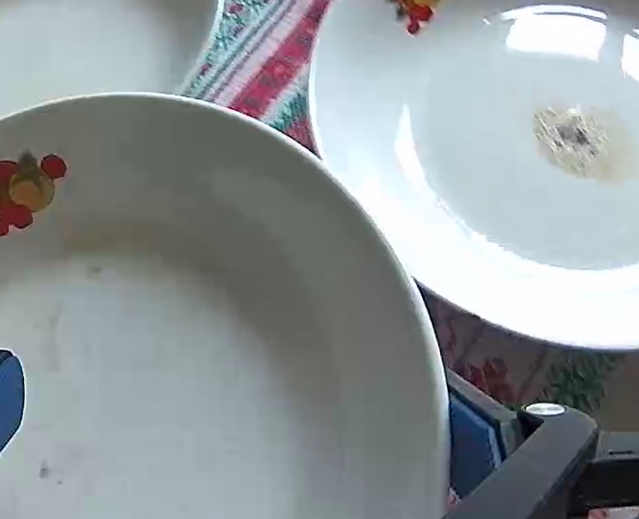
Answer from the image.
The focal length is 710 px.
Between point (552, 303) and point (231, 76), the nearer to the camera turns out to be point (552, 303).
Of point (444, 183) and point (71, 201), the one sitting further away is point (444, 183).
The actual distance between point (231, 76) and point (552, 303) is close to 15.2 centimetres.
